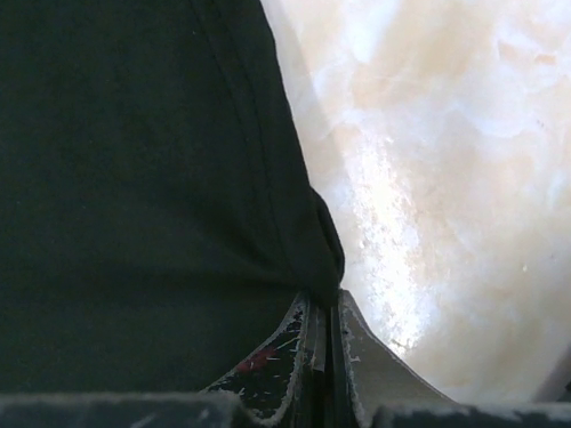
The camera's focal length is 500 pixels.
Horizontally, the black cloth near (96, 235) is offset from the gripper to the left.
